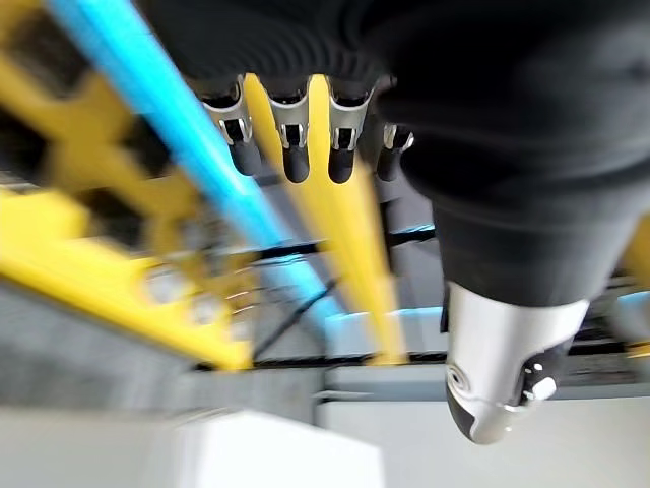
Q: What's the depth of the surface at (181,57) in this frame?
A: Roughly 0.075 meters
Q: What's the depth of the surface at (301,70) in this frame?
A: Roughly 0.073 meters
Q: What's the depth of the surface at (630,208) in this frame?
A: Roughly 0.048 meters
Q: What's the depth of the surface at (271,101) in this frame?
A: Roughly 0.123 meters
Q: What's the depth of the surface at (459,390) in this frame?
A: Roughly 0.096 meters
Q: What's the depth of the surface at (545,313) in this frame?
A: Roughly 0.063 meters
